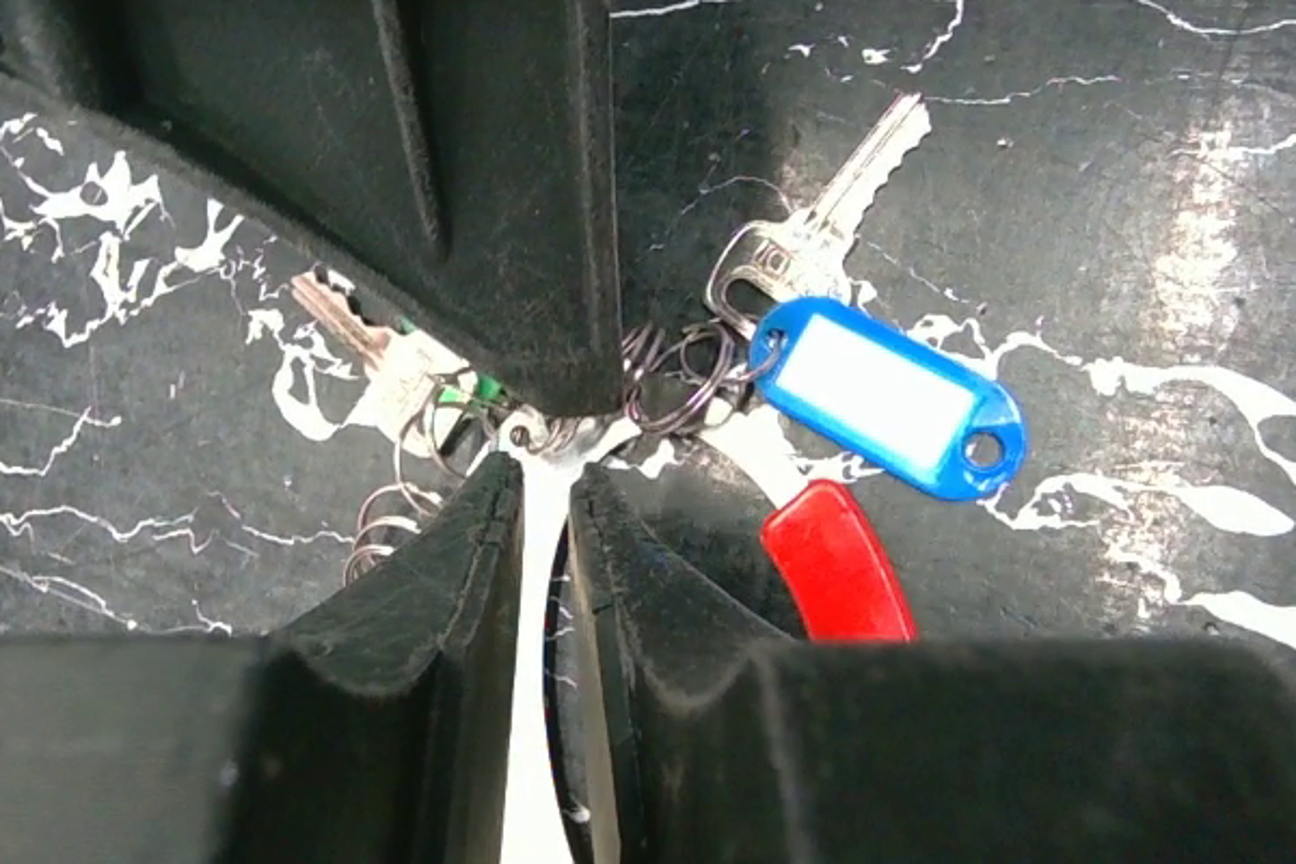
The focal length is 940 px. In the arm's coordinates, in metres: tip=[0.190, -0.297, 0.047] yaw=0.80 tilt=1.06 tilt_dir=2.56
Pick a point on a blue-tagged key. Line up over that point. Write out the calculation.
Blue-tagged key: at (858, 381)
Going straight down, the gripper lands at: (600, 480)
Offset right in the image ≈ 0.048 m
Offset up in the image ≈ 0.016 m
Image right, in the arm's axes = (cos(yaw), sin(yaw)) = (cos(0.80), sin(0.80)) = (0.697, 0.717)
Image up, in the arm's axes = (-sin(yaw), cos(yaw)) = (-0.717, 0.697)
Move = offset right × image right + offset up × image up = 0.048 × (0.697, 0.717) + 0.016 × (-0.717, 0.697) = (0.022, 0.046) m
New position = tip + move = (0.190, -0.297) + (0.022, 0.046) = (0.212, -0.251) m
Distance to move = √(0.022² + 0.046²) = 0.051 m
Lined up before the move (within 0.02 m)? 0.051 ≥ 0.02, so no
